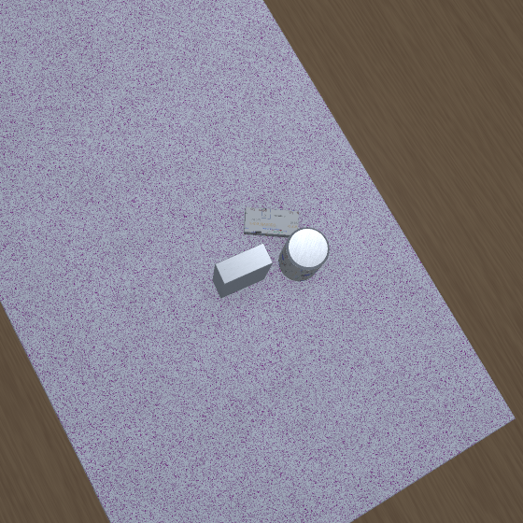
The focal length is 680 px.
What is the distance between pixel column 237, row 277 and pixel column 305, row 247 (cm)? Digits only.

13.3

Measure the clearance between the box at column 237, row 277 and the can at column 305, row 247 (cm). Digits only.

3.4

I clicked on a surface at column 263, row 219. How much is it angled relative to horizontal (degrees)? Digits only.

0

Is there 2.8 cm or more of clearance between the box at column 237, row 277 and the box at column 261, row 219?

Yep

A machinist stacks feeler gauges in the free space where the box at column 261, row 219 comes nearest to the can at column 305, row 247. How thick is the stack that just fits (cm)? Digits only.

0.7

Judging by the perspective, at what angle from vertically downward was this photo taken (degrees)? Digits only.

14

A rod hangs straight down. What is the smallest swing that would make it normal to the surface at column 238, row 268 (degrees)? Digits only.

0

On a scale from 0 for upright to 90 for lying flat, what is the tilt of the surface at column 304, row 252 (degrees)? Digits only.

90

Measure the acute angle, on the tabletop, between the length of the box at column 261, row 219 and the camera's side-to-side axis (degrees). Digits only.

3

